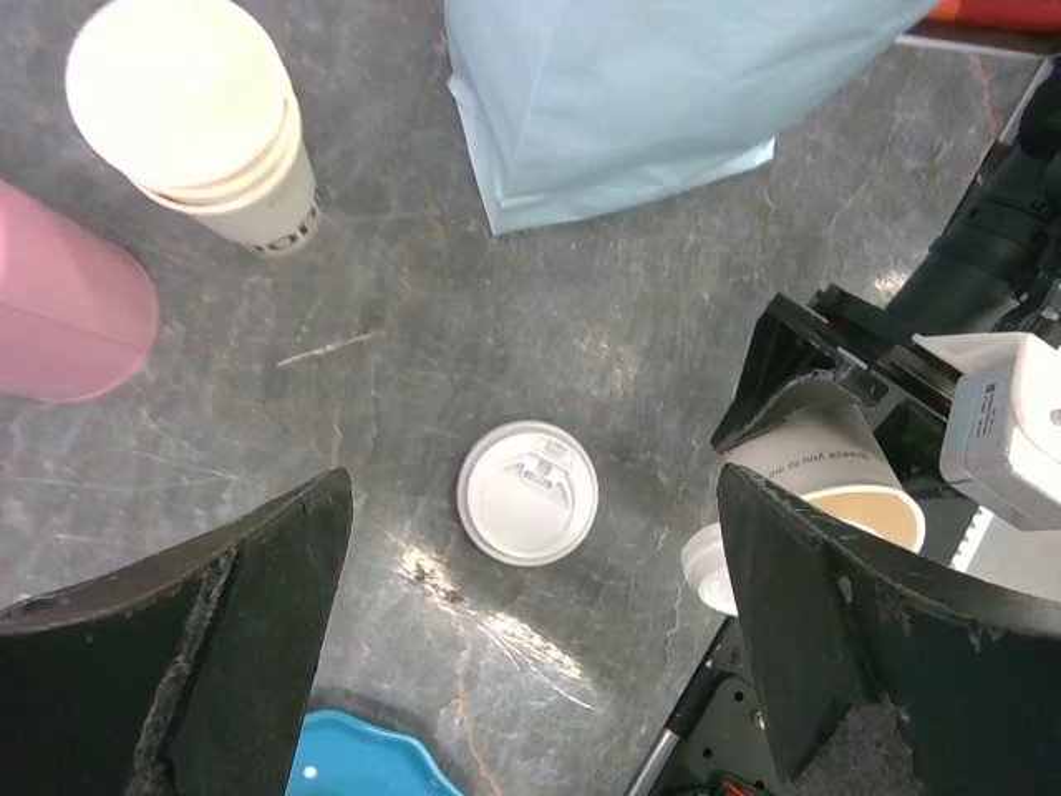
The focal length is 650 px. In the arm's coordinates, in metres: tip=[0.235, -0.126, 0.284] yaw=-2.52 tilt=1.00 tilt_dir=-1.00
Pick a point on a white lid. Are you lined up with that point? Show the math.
White lid: pixel (528, 480)
Where the gripper would land if lowered straight down: (510, 480)
Gap right in the picture: about 0.011 m
Gap up in the picture: about 0.000 m
Picture right, in the arm's axes = (cos(yaw), sin(yaw)) = (cos(-2.52), sin(-2.52)) = (-0.813, -0.582)
Picture up, in the arm's axes = (-sin(yaw), cos(yaw)) = (0.582, -0.813)
Move = gap right * picture right + gap up * picture up = 0.011 * (-0.813, -0.582) + 0.000 * (0.582, -0.813) = (-0.009, -0.006) m
New position = tip + move = (0.235, -0.126) + (-0.009, -0.006) = (0.226, -0.132) m
Length of the move = sqrt((-0.009)^2 + (-0.006)^2) = 0.011 m
Lined up (within 0.02 m)? 0.011 < 0.02, so yes
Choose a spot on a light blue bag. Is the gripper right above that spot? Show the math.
Light blue bag: pixel (602, 106)
Where the gripper would land if lowered straight down: (510, 480)
Gap right in the picture: about 0.036 m
Gap up in the picture: about 0.157 m
Picture right, in the arm's axes = (cos(yaw), sin(yaw)) = (cos(-2.52), sin(-2.52)) = (-0.813, -0.582)
Picture up, in the arm's axes = (-sin(yaw), cos(yaw)) = (0.582, -0.813)
Move = gap right * picture right + gap up * picture up = 0.036 * (-0.813, -0.582) + 0.157 * (0.582, -0.813) = (0.062, -0.149) m
New position = tip + move = (0.235, -0.126) + (0.062, -0.149) = (0.297, -0.275) m
Length of the move = sqrt(0.062^2 + (-0.149)^2) = 0.161 m
Lined up (within 0.02 m)? 0.161 >= 0.02, so no
